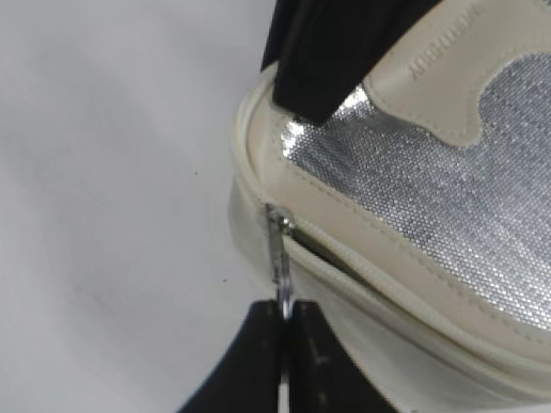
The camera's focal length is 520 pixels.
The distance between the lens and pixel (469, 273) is 14.7 cm.
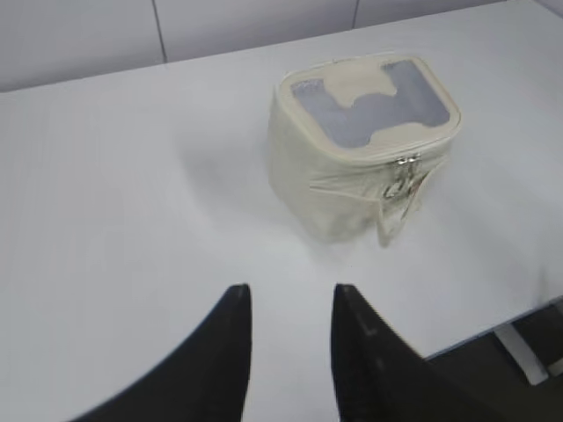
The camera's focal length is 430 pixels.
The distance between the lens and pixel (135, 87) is 68.0 cm.
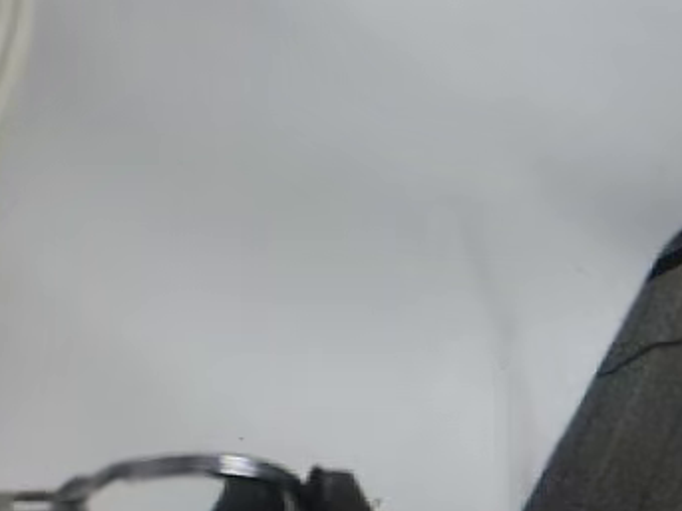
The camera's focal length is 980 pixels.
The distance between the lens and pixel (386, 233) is 28.7 cm.
